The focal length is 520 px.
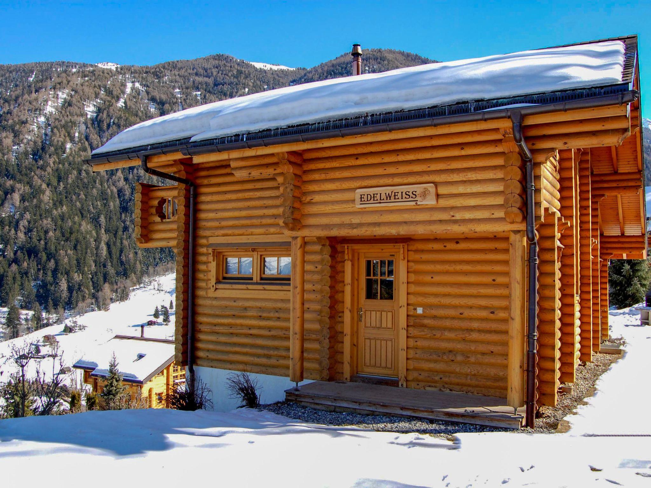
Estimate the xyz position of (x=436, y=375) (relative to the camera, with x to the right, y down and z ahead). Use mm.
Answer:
(1798, 2133, 8406)

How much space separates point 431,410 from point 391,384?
1759mm

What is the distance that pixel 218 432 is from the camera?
592cm

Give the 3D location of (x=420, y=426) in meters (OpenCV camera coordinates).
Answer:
(1.22, 2.35, 6.69)

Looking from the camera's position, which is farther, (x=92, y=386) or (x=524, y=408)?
(x=92, y=386)

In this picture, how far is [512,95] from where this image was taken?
626 centimetres

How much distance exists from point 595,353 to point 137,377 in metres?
19.0

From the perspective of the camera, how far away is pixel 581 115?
596cm

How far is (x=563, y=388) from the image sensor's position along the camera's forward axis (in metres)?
8.35

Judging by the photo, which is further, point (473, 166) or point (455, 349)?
point (455, 349)

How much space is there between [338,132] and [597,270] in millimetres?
10024

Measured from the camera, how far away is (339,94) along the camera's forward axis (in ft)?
25.0

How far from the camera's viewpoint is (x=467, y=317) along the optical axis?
8.27 meters

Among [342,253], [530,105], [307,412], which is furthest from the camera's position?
[342,253]

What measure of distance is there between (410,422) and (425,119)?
3.95 metres

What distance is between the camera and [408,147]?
734cm

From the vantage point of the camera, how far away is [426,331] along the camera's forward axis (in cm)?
852

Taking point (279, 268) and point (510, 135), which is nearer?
point (510, 135)

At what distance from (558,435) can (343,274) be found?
14.8 feet

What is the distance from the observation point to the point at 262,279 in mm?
10500

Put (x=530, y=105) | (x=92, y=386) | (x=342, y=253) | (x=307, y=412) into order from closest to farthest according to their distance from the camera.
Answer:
(x=530, y=105) → (x=307, y=412) → (x=342, y=253) → (x=92, y=386)

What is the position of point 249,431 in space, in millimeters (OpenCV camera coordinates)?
(-890, 2189, 6047)

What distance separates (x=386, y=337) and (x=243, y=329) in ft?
10.3
